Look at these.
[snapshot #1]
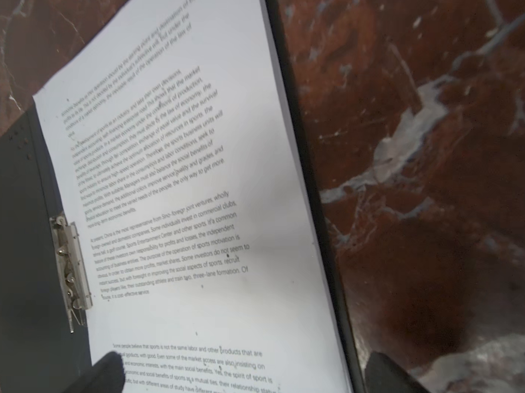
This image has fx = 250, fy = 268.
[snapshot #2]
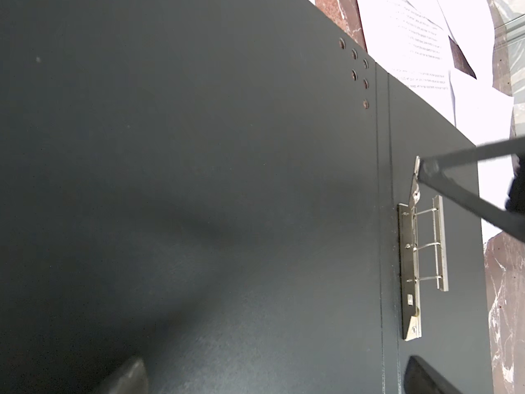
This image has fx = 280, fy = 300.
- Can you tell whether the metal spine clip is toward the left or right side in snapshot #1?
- Left
